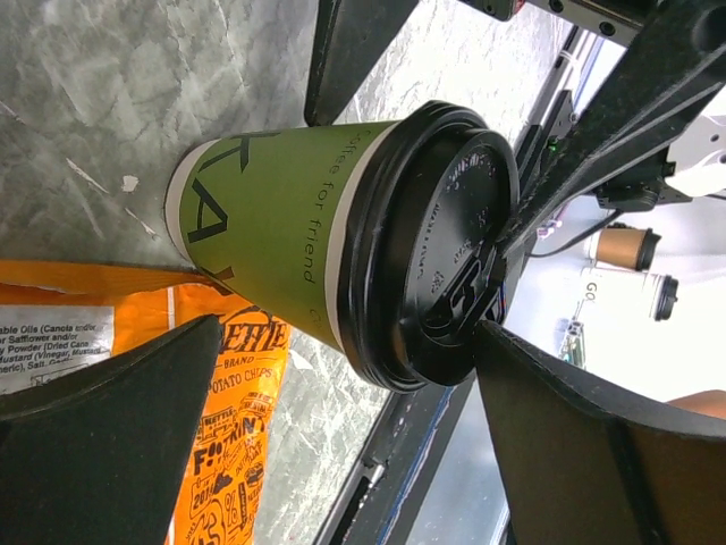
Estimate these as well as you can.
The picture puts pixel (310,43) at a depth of 22.1 cm.
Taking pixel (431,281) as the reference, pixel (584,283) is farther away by 74.1 cm.
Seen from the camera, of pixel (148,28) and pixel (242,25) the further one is pixel (242,25).
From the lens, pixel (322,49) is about 15.5 cm away.
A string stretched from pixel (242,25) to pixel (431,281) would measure 14.5 cm.
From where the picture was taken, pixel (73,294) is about 14.1 cm away.
